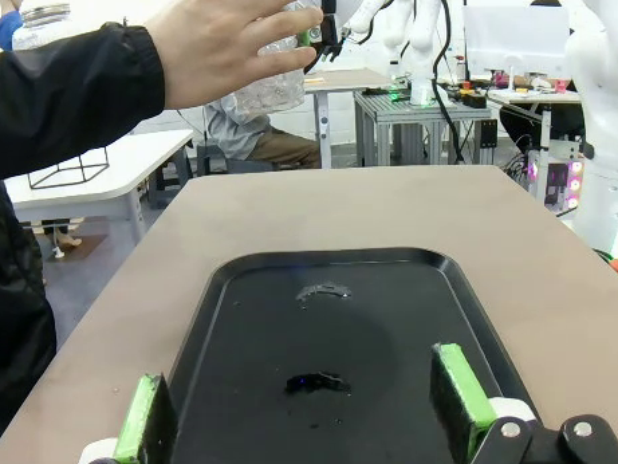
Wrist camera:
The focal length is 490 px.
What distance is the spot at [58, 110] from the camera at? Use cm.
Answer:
Roughly 30 cm.
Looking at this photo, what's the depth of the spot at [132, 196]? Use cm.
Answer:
About 104 cm.
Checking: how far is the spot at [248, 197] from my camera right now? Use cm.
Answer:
I'd say 78 cm.
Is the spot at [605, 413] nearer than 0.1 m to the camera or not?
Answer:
No
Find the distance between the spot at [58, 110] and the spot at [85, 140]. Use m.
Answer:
The distance is about 0.03 m.
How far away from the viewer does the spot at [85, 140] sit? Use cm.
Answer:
I'd say 32 cm.
